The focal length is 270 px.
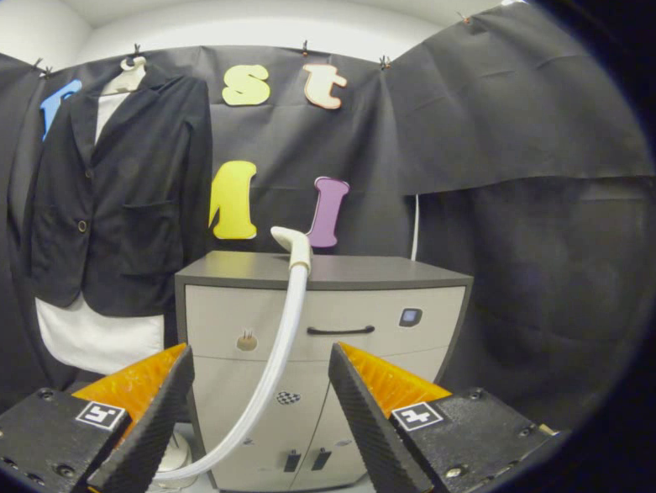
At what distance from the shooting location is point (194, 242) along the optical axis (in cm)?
49.7

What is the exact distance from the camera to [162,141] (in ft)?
1.392

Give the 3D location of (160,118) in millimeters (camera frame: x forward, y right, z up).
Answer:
(424, -320, 306)

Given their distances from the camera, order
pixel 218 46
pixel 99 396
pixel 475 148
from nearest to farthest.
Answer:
pixel 99 396
pixel 475 148
pixel 218 46

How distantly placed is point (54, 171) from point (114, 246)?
0.866 ft

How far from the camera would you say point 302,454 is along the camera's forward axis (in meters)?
0.471

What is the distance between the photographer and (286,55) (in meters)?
0.927

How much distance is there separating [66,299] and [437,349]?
0.758 m

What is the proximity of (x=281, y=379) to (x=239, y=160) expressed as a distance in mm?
824

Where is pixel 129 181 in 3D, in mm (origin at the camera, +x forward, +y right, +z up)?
(402, -361, 145)

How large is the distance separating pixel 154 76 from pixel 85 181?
1.065ft

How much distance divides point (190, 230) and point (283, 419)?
474 mm

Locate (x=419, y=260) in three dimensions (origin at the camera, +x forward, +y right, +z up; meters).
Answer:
(1.095, 0.382, -0.063)

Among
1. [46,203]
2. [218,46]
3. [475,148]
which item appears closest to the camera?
[46,203]

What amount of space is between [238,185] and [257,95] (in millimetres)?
440

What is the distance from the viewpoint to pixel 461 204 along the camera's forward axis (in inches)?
35.09

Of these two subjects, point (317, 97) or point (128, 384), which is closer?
point (128, 384)

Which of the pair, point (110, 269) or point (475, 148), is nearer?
point (110, 269)

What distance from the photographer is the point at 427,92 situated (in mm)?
858

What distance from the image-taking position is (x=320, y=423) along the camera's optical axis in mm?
463

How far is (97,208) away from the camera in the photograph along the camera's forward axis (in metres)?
0.377

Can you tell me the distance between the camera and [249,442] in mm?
429

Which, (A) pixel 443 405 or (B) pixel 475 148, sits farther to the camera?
(B) pixel 475 148
